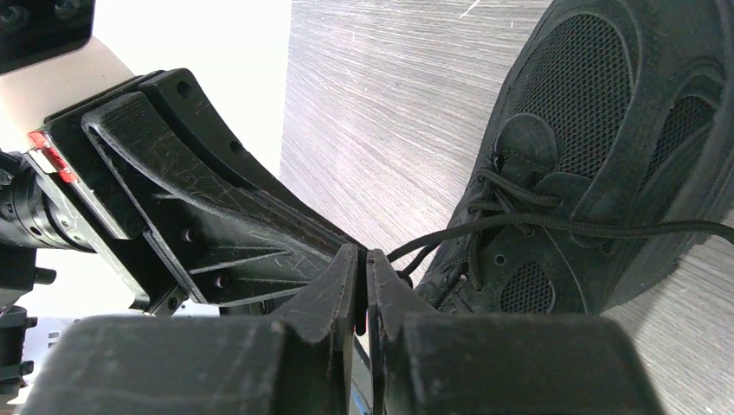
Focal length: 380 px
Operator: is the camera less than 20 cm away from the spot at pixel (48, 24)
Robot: yes
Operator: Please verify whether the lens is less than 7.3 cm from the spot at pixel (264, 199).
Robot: no
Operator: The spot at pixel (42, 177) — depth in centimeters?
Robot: 13.4
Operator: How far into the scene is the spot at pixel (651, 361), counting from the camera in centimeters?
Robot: 17.8
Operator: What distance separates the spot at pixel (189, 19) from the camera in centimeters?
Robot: 59.6
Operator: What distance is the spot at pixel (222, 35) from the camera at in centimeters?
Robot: 62.7
